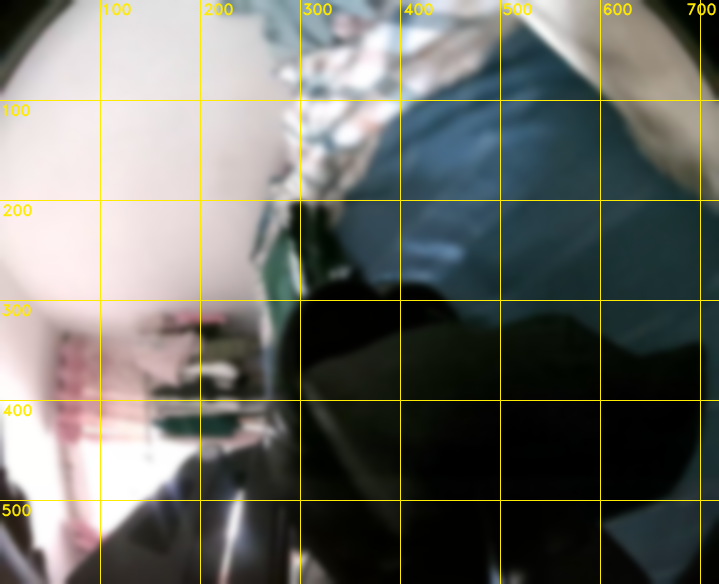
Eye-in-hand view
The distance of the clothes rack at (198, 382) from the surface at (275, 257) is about 1.59 m.
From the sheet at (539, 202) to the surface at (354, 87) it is 0.32 m.
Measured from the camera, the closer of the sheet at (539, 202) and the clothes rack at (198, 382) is the sheet.
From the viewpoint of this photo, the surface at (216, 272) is 1.47 m away.
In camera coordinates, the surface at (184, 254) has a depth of 1.27 m.
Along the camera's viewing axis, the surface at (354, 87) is 0.31 m out.
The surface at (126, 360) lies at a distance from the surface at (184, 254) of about 1.46 m.
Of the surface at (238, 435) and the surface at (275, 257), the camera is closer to the surface at (275, 257).
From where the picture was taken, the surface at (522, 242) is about 0.17 m away.
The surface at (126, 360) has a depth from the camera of 1.76 m.
